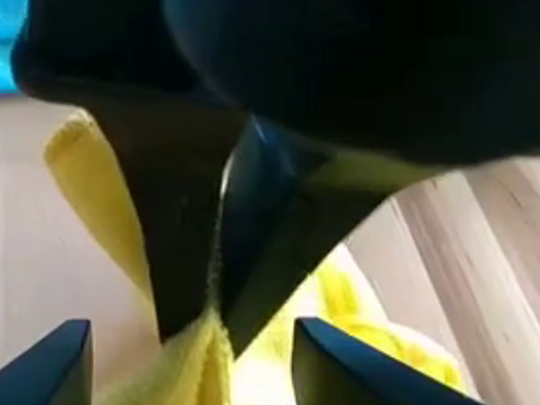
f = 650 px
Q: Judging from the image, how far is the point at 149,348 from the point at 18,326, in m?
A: 0.045 m
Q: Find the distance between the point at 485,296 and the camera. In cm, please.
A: 28.3 cm
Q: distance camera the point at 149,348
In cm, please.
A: 21.3 cm
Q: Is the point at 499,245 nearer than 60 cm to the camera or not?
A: Yes
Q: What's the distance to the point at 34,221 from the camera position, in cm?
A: 22.5 cm
